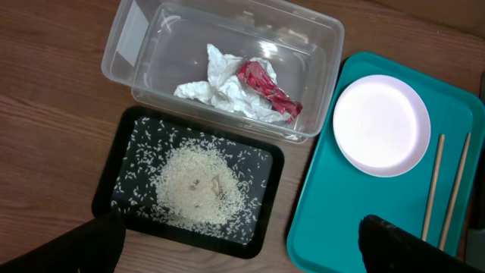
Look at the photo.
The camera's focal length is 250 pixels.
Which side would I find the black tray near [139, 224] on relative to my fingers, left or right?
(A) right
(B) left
(B)
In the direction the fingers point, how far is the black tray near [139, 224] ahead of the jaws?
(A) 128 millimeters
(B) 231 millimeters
(B)
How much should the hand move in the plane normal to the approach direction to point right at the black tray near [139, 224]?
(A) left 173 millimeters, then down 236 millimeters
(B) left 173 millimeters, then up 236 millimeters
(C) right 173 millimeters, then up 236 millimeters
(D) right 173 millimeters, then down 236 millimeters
(A)
